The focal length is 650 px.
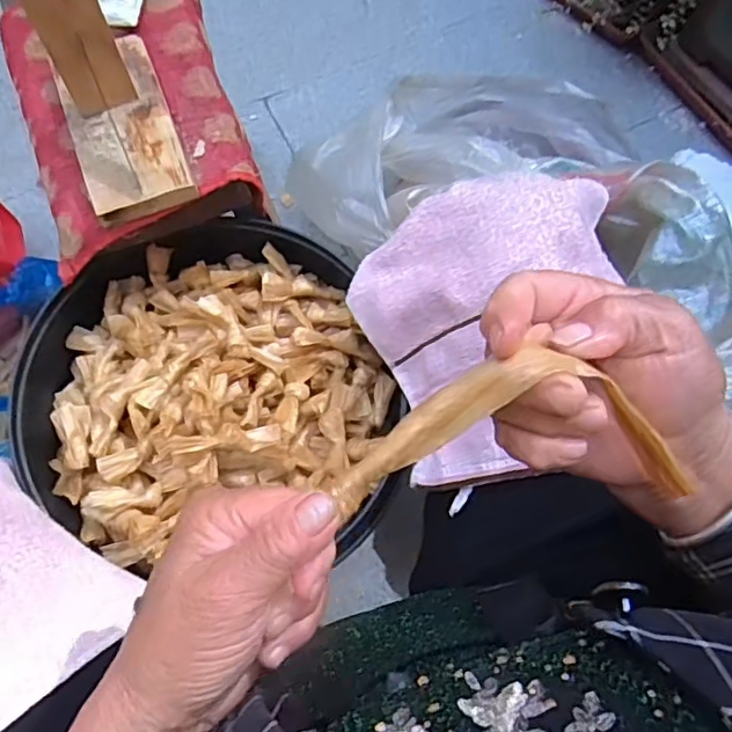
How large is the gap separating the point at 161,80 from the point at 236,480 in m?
0.32

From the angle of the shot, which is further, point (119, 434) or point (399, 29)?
point (399, 29)

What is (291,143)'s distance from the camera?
1.00 meters

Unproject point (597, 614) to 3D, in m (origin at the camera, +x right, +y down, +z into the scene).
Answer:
(0.083, 0.089, 0.234)

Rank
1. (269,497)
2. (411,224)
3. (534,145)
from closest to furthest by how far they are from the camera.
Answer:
(269,497), (411,224), (534,145)

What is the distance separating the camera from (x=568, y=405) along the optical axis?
22.8cm

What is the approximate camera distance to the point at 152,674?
0.24m

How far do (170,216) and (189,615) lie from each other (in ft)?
1.13

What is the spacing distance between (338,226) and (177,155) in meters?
0.30

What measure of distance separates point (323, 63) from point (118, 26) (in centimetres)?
58.7

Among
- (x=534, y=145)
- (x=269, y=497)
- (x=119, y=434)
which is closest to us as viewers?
(x=269, y=497)

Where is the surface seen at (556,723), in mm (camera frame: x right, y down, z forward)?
(58, 108, 198)

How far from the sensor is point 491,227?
16.87 inches

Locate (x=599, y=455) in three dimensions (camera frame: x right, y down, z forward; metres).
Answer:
(0.099, 0.038, 0.278)

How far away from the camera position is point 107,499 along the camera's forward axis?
48.5cm

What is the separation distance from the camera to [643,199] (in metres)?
0.64

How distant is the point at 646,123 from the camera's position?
40.36 inches

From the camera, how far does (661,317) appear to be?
248 millimetres

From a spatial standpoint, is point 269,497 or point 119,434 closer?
point 269,497

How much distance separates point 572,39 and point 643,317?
37.02 inches

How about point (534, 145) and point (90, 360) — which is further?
point (534, 145)

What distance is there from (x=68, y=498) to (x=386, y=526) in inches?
16.49

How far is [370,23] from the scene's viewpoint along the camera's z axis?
1.06 meters
